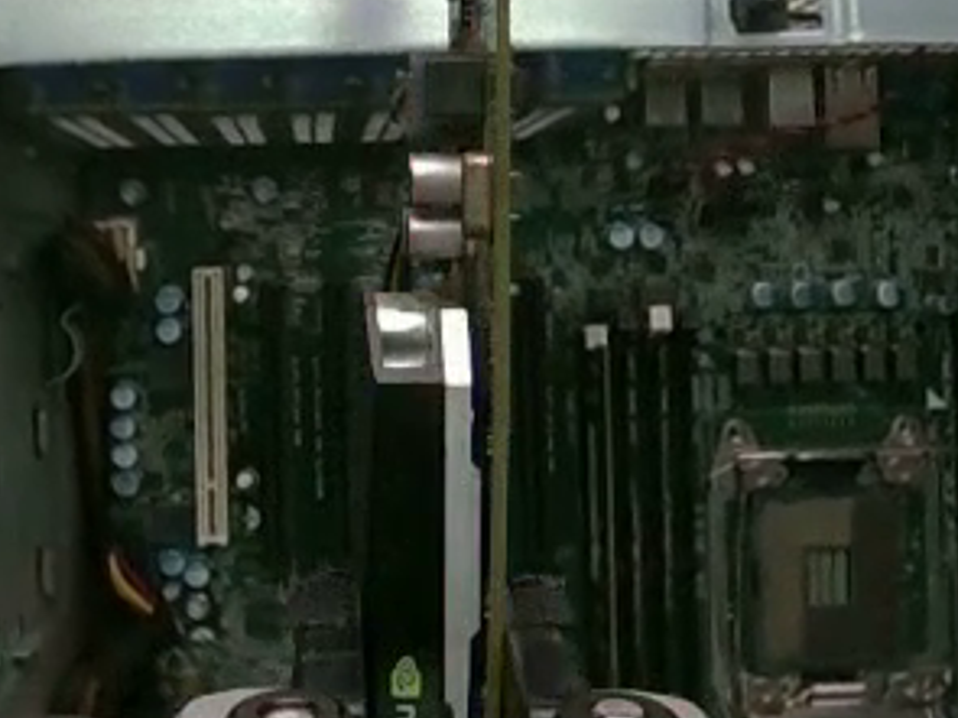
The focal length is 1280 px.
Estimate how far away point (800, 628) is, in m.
0.411
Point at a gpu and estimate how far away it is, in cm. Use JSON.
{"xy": [430, 492], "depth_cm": 13.2}
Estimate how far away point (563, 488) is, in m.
0.411
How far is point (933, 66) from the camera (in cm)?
40.8
